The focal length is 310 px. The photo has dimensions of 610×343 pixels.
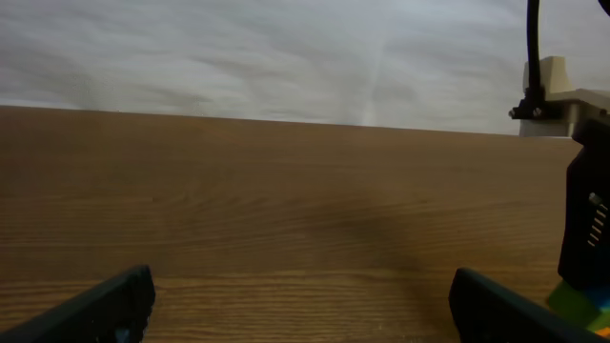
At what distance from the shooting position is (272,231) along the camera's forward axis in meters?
0.358

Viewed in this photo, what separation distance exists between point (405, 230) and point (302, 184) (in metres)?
0.152

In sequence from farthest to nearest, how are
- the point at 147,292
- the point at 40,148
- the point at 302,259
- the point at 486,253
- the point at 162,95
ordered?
the point at 162,95 → the point at 40,148 → the point at 486,253 → the point at 302,259 → the point at 147,292

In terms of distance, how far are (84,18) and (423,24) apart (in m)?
0.579

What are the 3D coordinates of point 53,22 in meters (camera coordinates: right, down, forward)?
(-0.390, -0.238, 0.486)

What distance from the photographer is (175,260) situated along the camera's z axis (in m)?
0.305

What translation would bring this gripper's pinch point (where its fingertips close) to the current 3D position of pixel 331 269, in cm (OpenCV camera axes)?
(3.3, 6.5, 22.3)

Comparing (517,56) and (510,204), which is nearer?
(510,204)

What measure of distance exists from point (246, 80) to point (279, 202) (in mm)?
287

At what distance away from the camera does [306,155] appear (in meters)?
0.519

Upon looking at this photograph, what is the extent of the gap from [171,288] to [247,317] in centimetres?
7.6

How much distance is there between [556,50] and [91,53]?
881 mm

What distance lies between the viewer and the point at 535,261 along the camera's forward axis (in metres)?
0.367

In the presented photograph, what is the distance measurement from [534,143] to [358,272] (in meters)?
0.632

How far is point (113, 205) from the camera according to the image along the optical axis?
1.187 feet

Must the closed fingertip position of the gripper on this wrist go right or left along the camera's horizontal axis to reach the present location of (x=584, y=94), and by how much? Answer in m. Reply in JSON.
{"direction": "right", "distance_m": 0.179}

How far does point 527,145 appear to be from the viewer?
68.4 centimetres

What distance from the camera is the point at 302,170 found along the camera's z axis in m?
0.481

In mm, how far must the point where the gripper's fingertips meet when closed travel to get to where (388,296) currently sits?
235

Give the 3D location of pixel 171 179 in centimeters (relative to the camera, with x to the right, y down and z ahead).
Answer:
(-17.4, 1.0, 41.8)

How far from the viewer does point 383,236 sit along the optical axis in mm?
372

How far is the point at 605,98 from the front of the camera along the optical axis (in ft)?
0.628

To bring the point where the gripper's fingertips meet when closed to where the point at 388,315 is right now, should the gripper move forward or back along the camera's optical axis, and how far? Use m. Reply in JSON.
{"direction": "forward", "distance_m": 0.184}

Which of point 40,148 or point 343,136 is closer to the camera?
point 40,148

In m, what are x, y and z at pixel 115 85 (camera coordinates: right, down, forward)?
(-0.331, -0.157, 0.552)

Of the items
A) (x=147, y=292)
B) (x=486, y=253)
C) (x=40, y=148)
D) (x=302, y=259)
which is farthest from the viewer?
(x=40, y=148)
